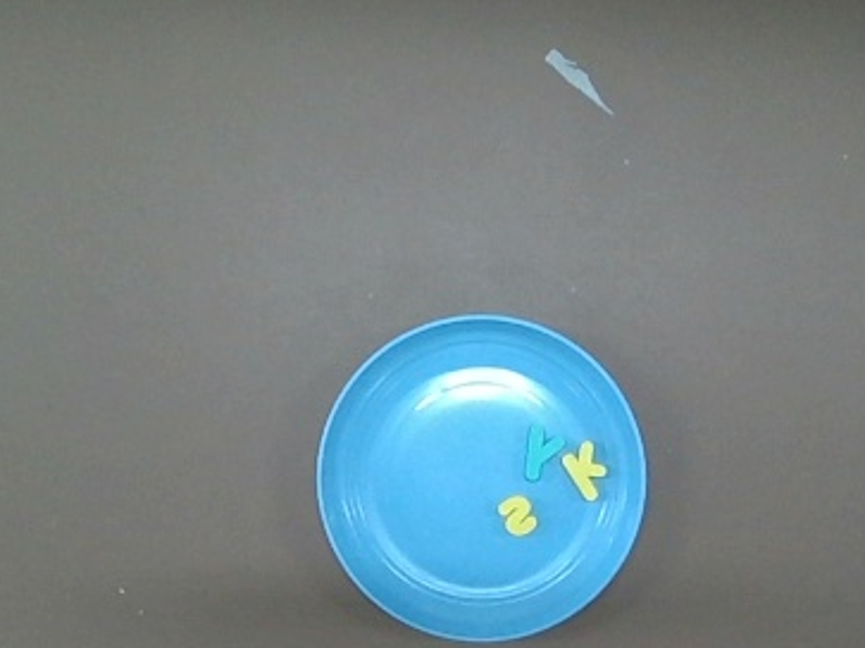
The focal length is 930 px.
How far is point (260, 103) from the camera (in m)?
0.573
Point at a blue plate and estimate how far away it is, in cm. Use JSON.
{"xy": [482, 449], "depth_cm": 57.3}
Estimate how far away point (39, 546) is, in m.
0.589
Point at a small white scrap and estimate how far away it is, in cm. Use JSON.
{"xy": [556, 58], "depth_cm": 56.8}
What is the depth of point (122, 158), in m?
0.576
